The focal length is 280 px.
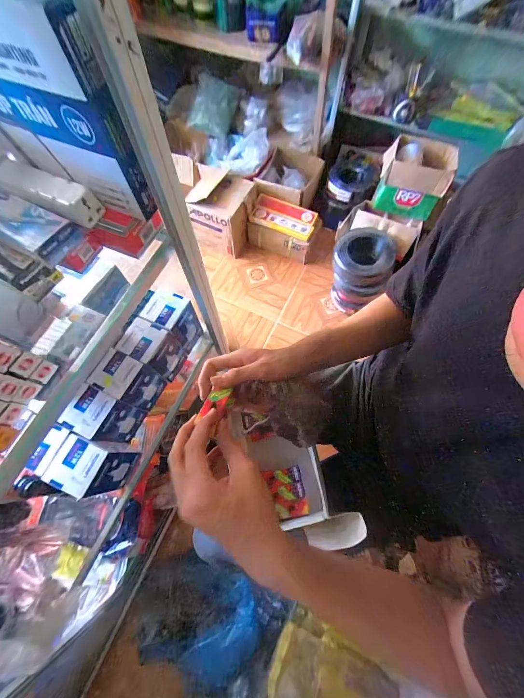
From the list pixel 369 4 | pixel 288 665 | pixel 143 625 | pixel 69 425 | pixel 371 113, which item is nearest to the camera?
pixel 69 425

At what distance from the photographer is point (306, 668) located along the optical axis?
0.653m

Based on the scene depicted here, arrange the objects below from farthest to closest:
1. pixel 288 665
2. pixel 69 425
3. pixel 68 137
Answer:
pixel 288 665 > pixel 69 425 > pixel 68 137

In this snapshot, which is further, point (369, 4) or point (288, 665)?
point (369, 4)

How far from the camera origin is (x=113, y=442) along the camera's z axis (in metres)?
0.594

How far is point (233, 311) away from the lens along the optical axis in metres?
1.329

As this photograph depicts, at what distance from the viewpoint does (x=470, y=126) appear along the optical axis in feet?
3.870

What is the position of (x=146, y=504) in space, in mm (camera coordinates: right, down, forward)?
(-351, 475, 848)

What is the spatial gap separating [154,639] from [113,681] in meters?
0.293

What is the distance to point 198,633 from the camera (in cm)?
80.5

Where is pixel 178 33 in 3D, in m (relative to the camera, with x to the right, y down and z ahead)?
(-0.384, -1.451, 1.273)

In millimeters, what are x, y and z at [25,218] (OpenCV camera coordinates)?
(-289, -160, 339)

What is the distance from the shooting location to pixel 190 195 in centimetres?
135.7

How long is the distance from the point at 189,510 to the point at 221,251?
4.391ft

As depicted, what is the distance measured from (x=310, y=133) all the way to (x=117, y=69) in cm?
151.8

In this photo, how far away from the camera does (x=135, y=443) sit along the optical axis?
32.18 inches

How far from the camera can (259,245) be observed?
1429 millimetres

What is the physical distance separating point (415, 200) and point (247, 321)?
2.824ft

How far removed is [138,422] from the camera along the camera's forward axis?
0.667 m

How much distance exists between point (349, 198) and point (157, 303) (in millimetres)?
1210

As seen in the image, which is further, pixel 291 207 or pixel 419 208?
pixel 291 207

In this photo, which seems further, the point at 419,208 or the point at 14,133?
the point at 419,208

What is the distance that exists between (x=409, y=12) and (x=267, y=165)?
2.514 ft
